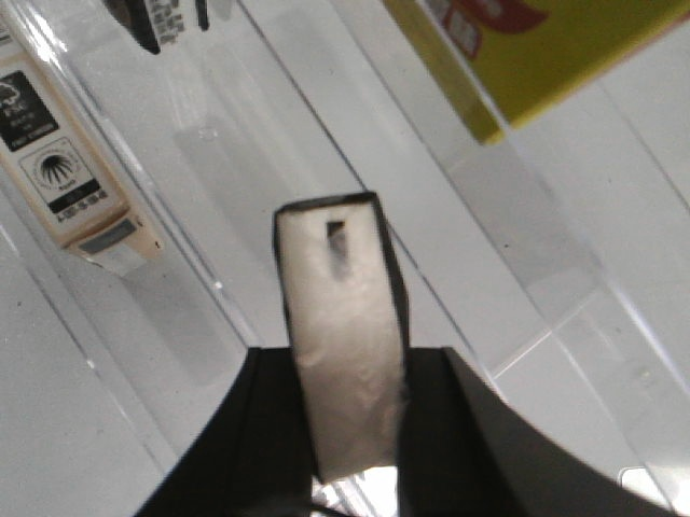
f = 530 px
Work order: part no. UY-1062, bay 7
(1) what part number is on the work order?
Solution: The part number is UY-1062.
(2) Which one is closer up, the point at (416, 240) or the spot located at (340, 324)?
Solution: the spot located at (340, 324)
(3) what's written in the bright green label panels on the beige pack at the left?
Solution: Those label panels are black, not green, and the writing is too blurry to read.
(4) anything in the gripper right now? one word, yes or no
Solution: Yes
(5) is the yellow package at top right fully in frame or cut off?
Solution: It's cut off by the edge of the frame.
